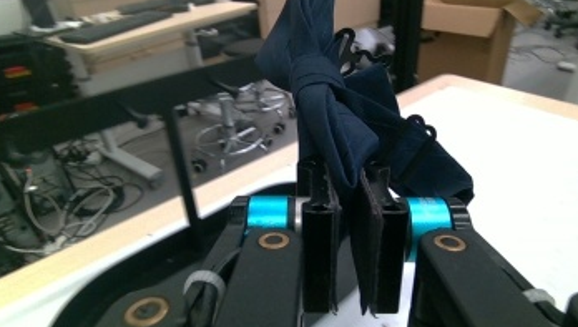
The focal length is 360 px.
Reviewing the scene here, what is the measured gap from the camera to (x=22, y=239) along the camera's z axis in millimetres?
1303

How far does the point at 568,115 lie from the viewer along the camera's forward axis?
57.2 cm

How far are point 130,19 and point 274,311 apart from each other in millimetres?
1669

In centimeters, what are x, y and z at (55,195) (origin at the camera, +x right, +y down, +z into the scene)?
(-94.1, 12.8, 148.7)

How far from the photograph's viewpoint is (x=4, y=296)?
1.216 feet

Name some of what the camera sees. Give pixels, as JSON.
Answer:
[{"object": "navy bow tie", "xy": [342, 107]}]

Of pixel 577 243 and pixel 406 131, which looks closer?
pixel 406 131

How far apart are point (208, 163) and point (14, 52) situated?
5.048 ft

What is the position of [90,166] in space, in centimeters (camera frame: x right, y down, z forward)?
(-99.0, 1.8, 183.6)

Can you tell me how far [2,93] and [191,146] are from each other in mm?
1399

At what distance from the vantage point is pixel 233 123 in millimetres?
1795

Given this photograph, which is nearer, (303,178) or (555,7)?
(303,178)

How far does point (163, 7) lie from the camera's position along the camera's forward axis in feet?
5.37

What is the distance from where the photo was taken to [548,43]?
3.04 meters

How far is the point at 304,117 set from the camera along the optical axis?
105 millimetres

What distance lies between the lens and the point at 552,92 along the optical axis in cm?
222.9

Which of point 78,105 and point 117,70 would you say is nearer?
point 78,105

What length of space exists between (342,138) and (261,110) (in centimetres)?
205.7
